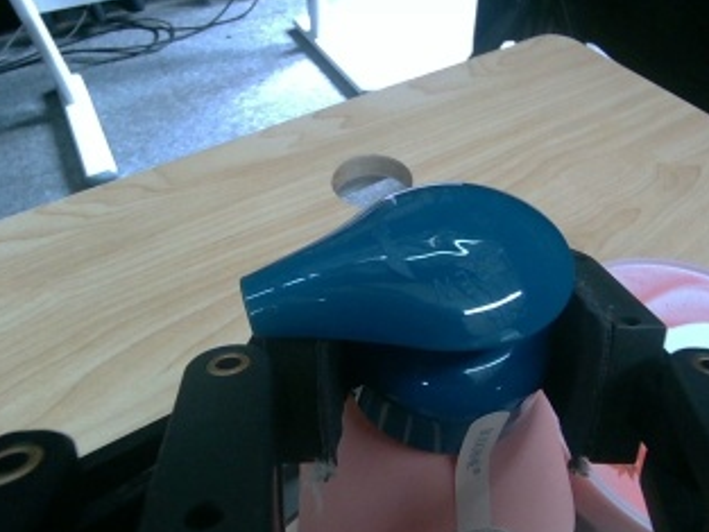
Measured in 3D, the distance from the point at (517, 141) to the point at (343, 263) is 29 cm.
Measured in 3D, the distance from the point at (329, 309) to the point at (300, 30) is 176 cm.
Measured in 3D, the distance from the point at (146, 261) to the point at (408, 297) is 23 cm.
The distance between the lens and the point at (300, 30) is 165 cm.
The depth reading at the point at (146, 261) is 27 cm.
